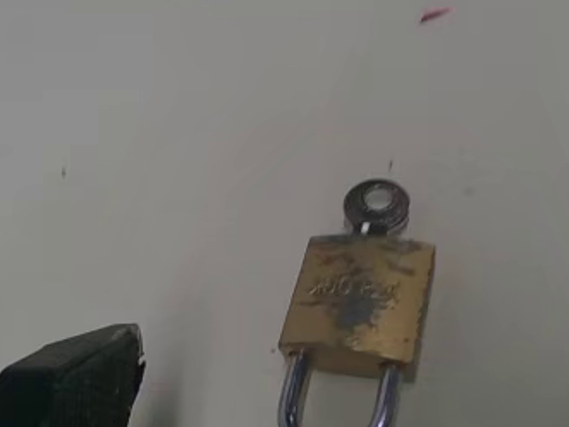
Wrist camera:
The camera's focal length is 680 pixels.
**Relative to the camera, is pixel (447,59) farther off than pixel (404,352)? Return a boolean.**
True

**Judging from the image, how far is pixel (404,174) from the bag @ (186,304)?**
Not in the image

